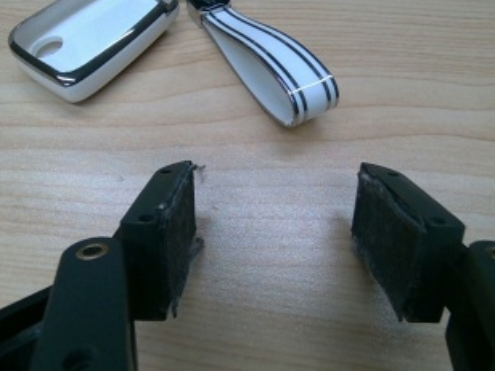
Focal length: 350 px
**Question:** Estimate the white strap at (288, 81)'s real width, not how big it looks in the image. (Unit: millimetres)
**Answer:** approx. 24 mm

**Question:** Find the depth of the white strap at (288, 81). (Unit: millimetres)
**Answer:** approx. 114 mm

